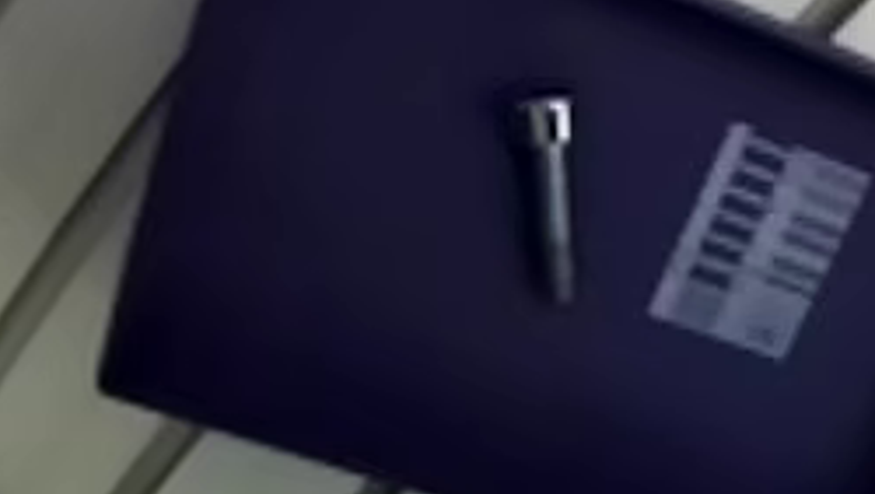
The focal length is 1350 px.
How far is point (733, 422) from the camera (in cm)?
32.9
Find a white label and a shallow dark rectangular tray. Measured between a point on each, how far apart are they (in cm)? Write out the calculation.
White label: pixel (782, 197), depth ~ 30.2 cm
Shallow dark rectangular tray: pixel (341, 327), depth ~ 31.2 cm
Difference in the image plane ~ 10.6 cm
Depth difference = 31.2 - 30.2 = 1.0 cm
Straight-line distance = sqrt(difference in the image plane**2 + depth difference**2) = sqrt(10.6**2 + 1.0**2) = 10.6 cm
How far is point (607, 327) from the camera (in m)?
0.32
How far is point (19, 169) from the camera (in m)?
0.30
